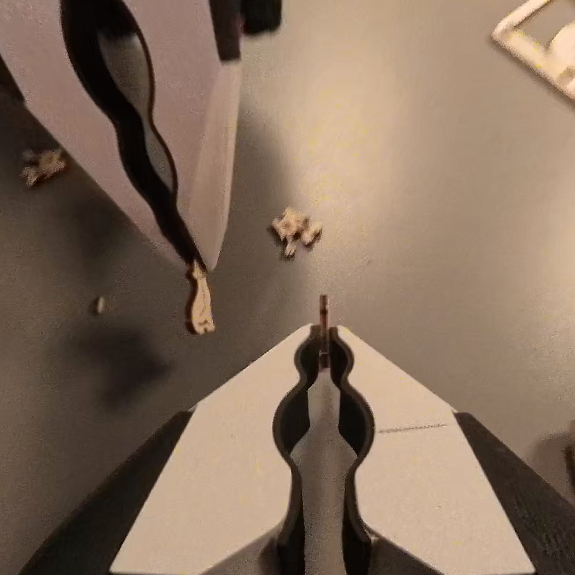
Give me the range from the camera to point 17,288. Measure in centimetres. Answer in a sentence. Seen from the camera, point 17,288 lies at a depth of 20.7 centimeters.
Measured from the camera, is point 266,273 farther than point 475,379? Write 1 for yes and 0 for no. 1
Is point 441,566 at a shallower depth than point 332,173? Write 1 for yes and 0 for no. 1
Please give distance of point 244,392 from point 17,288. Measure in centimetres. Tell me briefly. Between point 244,392 and point 17,288, the distance is 15.2 centimeters.
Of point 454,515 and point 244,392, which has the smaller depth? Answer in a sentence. Of the two, point 454,515 and point 244,392, the one nearest the camera is point 454,515.
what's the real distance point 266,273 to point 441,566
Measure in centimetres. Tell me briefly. The estimated distance from point 441,566 to point 266,273 is 15.1 centimeters.
